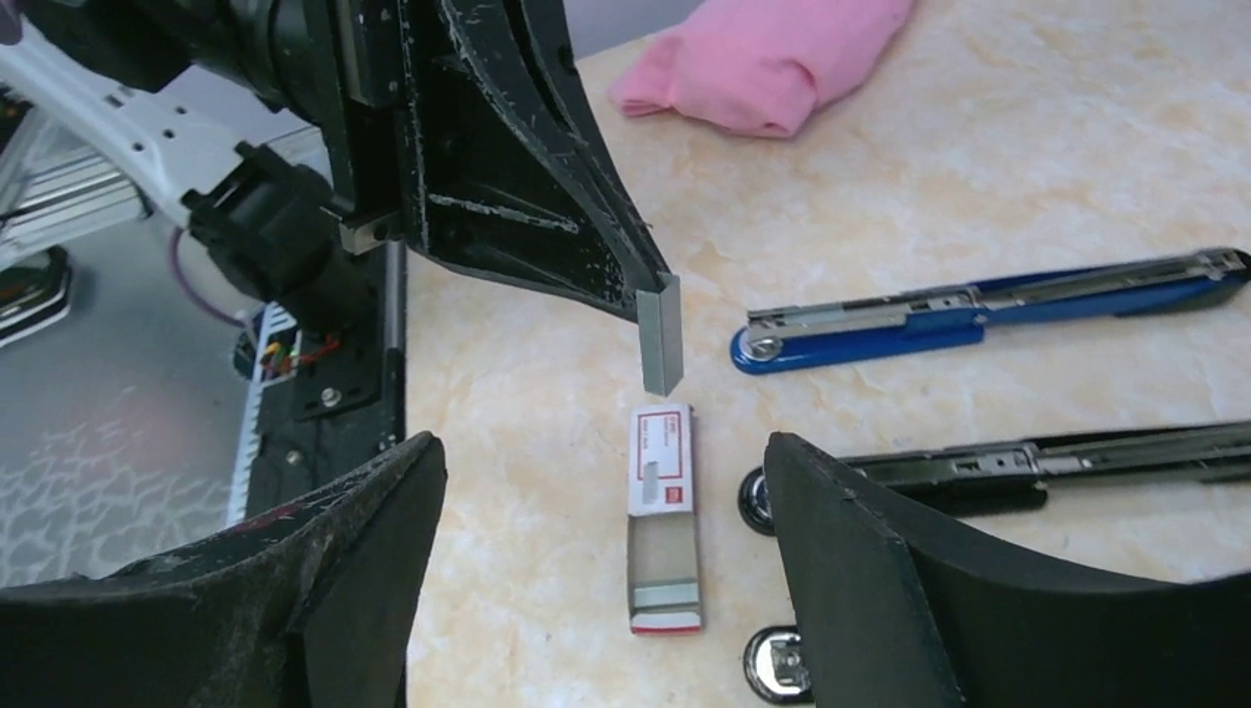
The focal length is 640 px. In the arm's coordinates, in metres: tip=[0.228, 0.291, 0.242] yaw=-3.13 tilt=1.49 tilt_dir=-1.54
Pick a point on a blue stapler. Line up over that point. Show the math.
Blue stapler: pixel (840, 332)
Spot straight below the gripper: (707, 649)
Error right in the image ≈ 0.099 m
Error up in the image ≈ 0.176 m
Image right, in the arm's axes = (cos(yaw), sin(yaw)) = (cos(-3.13), sin(-3.13)) = (-1.000, -0.012)
Image up, in the arm's axes = (-sin(yaw), cos(yaw)) = (0.012, -1.000)
Move = error right × image right + error up × image up = 0.099 × (-1.000, -0.012) + 0.176 × (0.012, -1.000) = (-0.097, -0.177) m
New position = tip + move = (0.228, 0.291) + (-0.097, -0.177) = (0.131, 0.114) m
Length of the move = √((-0.097)² + (-0.177)²) = 0.202 m
Lined up before the move (within 0.02 m)? 0.202 ≥ 0.02, so no
